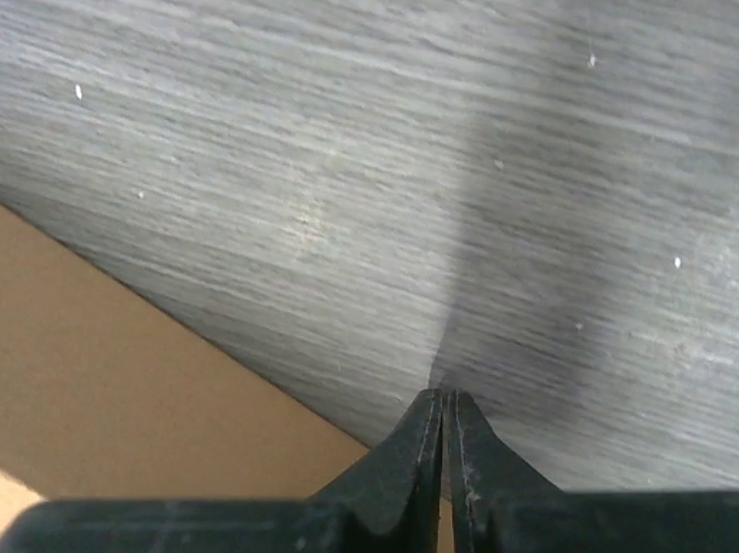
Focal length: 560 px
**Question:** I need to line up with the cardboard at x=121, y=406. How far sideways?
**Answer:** I'd say 7.4 cm to the left.

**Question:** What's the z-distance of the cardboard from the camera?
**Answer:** About 12.9 cm from the camera.

